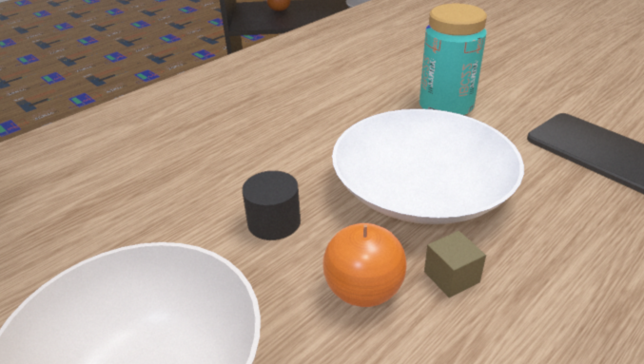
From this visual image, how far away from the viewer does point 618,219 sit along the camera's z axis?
46.1cm

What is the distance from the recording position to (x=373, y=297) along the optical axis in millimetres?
365

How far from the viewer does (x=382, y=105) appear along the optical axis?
63.4 centimetres

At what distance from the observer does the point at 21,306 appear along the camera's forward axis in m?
0.329

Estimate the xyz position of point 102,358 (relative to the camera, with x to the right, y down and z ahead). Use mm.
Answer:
(-151, 121, 357)

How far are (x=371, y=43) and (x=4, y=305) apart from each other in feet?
1.922

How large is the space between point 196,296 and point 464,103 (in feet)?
1.224

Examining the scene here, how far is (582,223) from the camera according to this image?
45.7cm

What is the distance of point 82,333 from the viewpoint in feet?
1.173

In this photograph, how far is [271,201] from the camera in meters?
0.433

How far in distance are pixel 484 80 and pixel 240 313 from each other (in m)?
0.479

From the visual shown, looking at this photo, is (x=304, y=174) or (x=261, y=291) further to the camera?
(x=304, y=174)

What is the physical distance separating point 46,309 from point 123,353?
0.059m

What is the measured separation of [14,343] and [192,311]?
0.110 m

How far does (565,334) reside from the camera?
36.8cm

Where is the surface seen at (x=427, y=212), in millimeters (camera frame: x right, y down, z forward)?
(95, 27, 470)

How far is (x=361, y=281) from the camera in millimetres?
358

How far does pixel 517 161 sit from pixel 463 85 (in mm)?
136

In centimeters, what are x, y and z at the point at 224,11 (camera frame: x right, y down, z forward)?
(-25.5, -44.8, 137.0)
